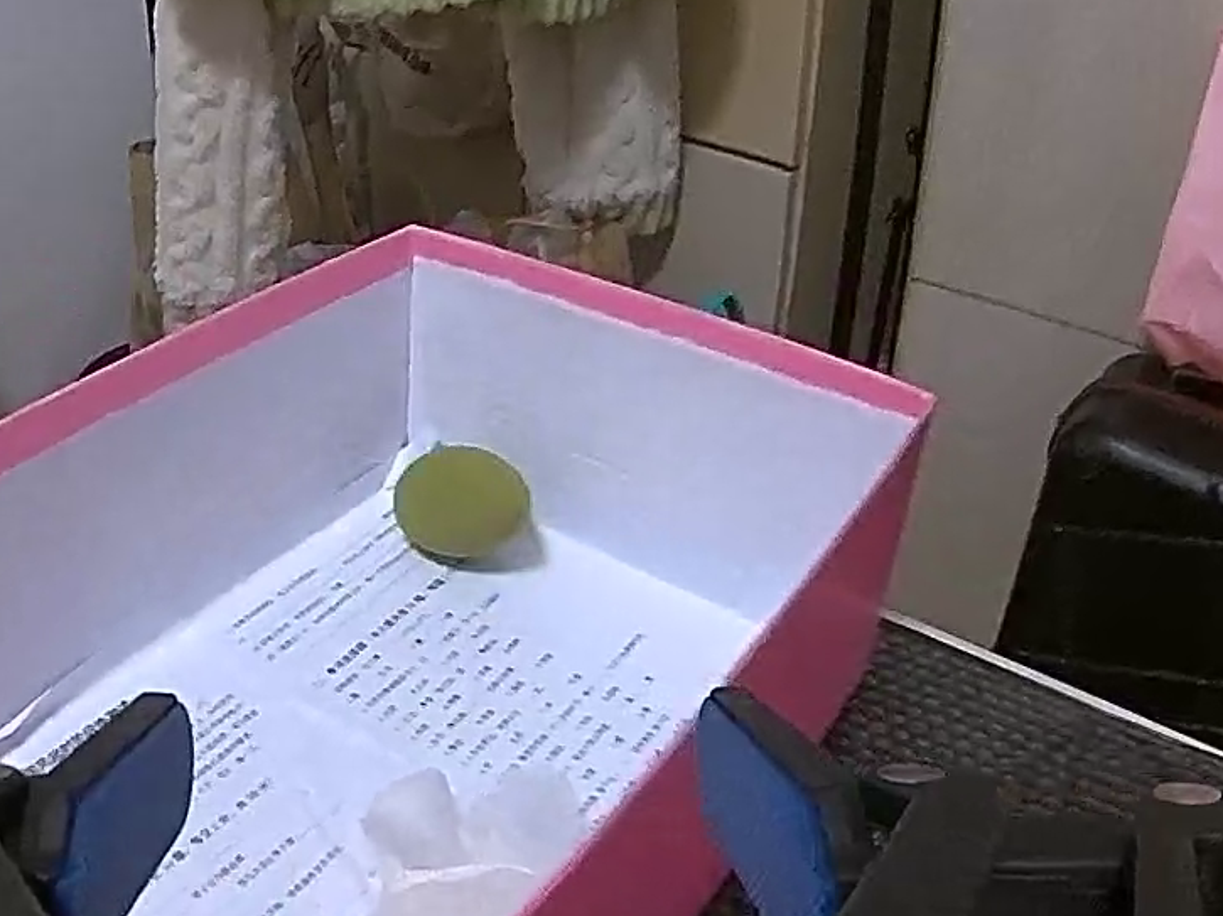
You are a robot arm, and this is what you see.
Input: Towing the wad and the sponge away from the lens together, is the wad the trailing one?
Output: yes
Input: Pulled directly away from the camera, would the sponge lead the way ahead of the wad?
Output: yes
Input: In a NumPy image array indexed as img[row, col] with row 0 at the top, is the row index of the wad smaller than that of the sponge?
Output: no
